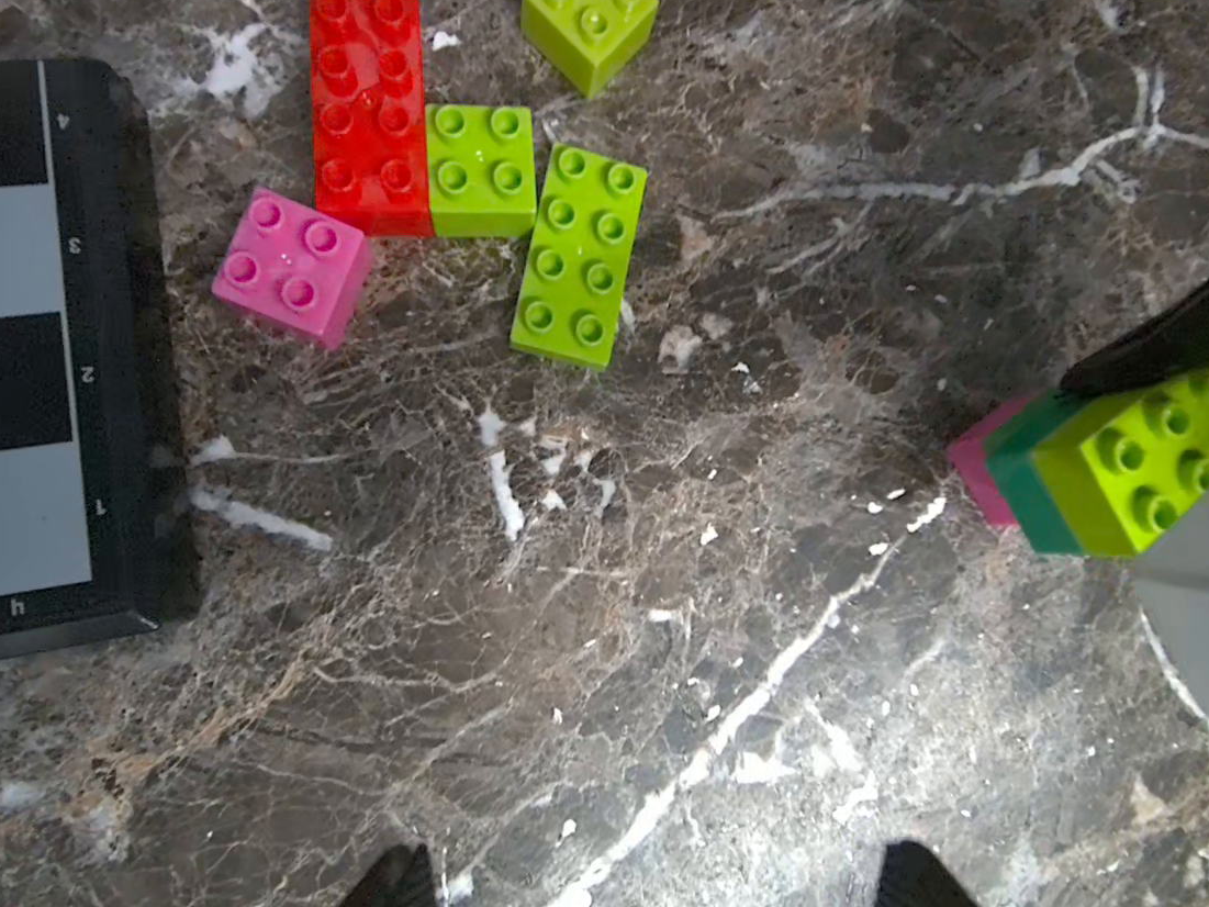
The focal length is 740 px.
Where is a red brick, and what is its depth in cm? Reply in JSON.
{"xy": [370, 111], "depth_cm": 21.7}
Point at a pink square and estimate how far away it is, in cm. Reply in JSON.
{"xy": [288, 265], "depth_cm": 20.8}
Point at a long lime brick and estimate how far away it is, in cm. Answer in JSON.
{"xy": [577, 303], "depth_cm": 23.3}
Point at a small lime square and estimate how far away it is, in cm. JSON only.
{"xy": [480, 169], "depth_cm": 22.2}
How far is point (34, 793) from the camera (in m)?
0.199
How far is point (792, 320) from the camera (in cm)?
25.7
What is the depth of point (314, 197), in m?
0.231
